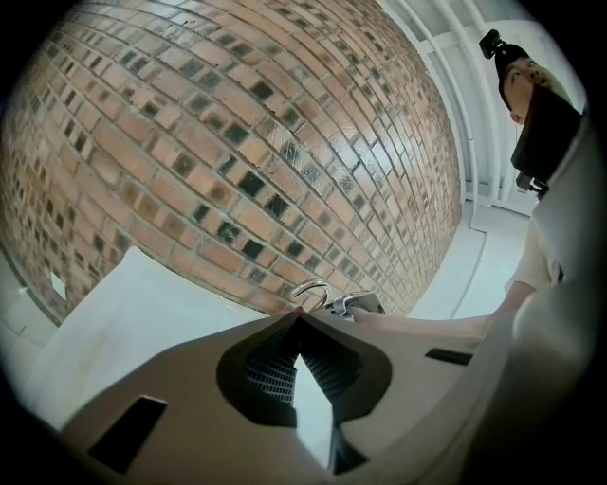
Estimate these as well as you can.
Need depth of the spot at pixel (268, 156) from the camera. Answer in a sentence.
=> The spot at pixel (268, 156) is at a depth of 29.4 cm.
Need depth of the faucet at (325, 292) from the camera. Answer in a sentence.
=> The faucet at (325, 292) is at a depth of 38.6 cm.
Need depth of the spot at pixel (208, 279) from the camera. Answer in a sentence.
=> The spot at pixel (208, 279) is at a depth of 32.8 cm.
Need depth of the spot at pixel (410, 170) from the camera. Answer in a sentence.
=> The spot at pixel (410, 170) is at a depth of 50.2 cm.
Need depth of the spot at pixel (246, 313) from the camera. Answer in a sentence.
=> The spot at pixel (246, 313) is at a depth of 39.1 cm.
